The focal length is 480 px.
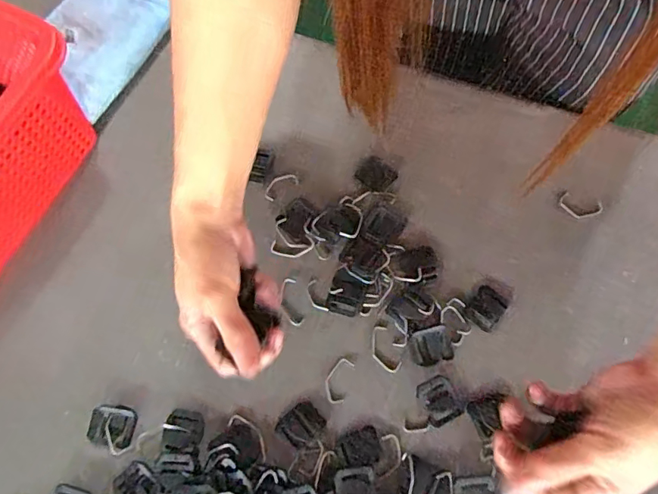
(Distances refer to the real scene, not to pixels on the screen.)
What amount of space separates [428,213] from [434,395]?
0.155m

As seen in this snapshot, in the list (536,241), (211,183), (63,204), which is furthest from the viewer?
(63,204)

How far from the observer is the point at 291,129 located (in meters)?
0.450

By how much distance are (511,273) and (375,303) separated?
11.9 cm

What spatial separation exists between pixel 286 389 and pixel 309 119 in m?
0.241

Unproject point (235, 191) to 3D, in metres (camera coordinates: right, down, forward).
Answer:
(-0.066, -0.039, 0.340)

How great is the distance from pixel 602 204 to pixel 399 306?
202 mm

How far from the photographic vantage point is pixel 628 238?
0.408m

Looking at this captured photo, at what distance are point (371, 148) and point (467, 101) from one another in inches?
3.85

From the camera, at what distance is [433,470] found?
0.363 m

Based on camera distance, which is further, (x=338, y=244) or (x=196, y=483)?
(x=338, y=244)

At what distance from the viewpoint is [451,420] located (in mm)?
374

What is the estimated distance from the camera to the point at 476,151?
431mm

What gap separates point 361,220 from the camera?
0.426 meters

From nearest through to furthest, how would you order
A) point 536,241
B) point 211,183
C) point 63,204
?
point 211,183 → point 536,241 → point 63,204

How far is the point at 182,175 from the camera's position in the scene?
0.319 meters

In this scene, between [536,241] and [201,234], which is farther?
[536,241]

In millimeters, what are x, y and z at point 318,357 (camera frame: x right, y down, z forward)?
(-9, 92, 399)

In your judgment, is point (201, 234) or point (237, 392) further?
point (237, 392)

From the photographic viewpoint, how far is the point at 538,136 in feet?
1.371

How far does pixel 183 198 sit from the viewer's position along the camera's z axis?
1.055 ft

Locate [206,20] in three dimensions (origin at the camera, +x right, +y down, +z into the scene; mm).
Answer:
(-73, -135, 290)

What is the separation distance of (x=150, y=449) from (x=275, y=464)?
10.0cm
